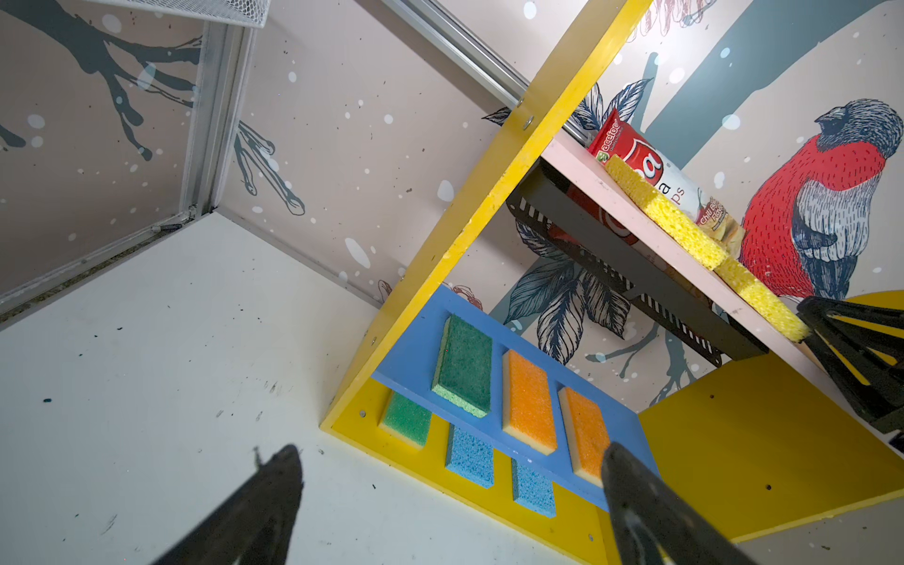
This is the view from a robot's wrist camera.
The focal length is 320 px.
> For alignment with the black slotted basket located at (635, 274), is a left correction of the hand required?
no
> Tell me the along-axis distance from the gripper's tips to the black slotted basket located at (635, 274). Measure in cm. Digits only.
27.6
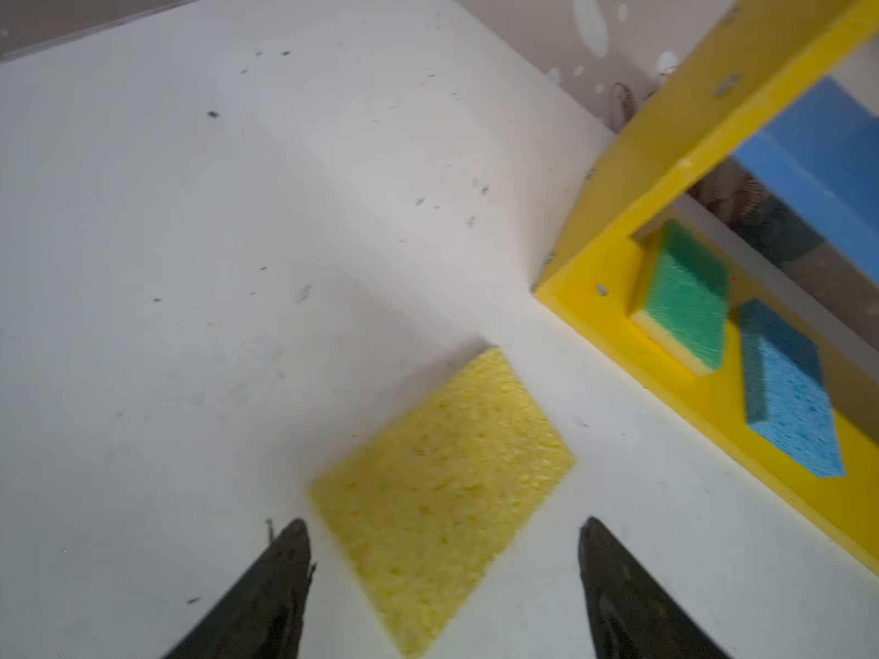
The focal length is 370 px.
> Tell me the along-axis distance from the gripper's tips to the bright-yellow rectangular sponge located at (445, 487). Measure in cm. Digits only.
6.1
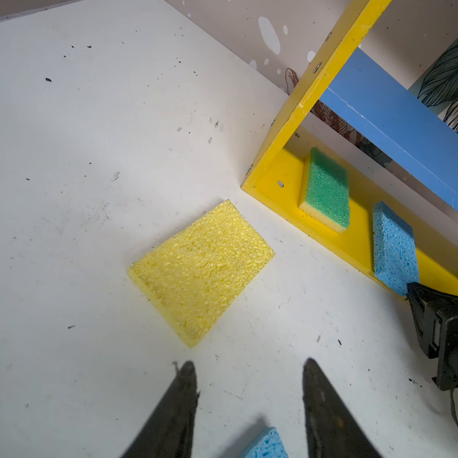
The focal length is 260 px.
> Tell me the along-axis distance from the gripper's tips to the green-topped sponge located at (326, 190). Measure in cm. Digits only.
27.0
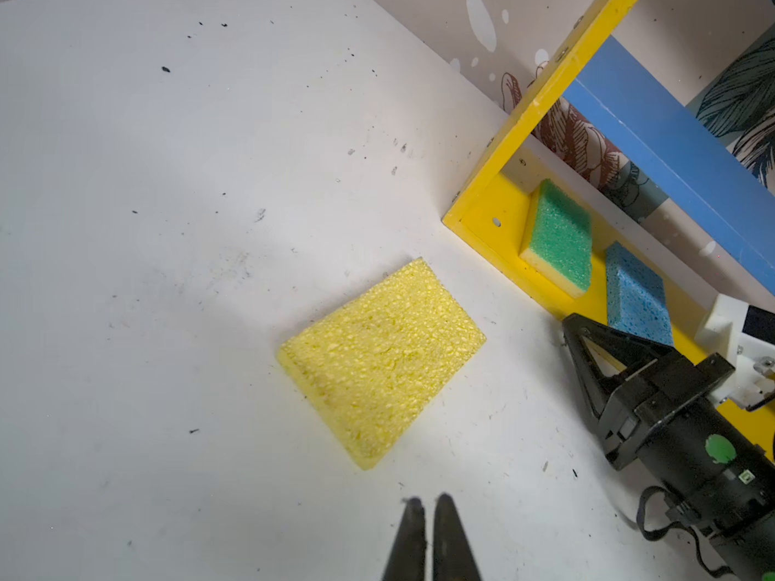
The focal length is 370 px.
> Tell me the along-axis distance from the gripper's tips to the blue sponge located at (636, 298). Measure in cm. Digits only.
28.2
